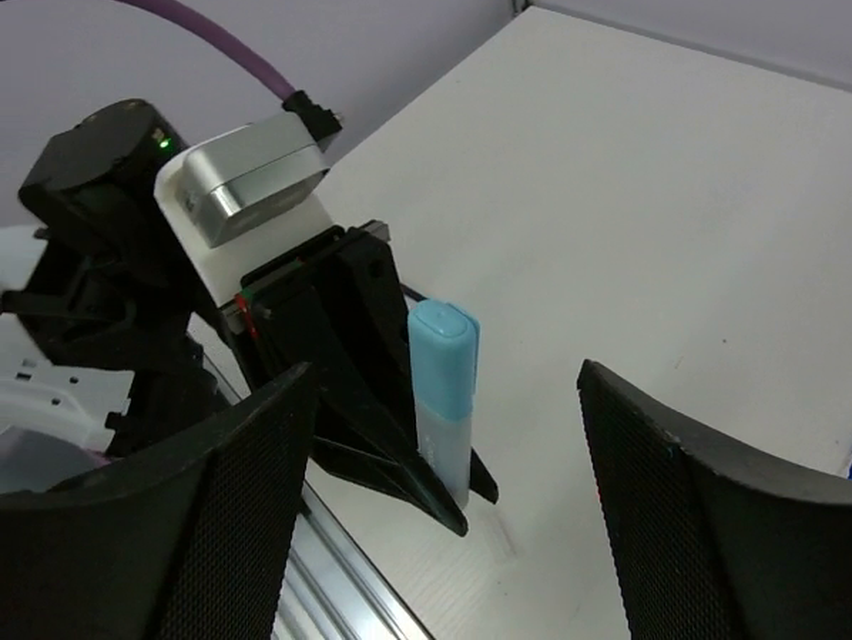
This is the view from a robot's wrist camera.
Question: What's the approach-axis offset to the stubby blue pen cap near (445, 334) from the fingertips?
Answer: 0.020 m.

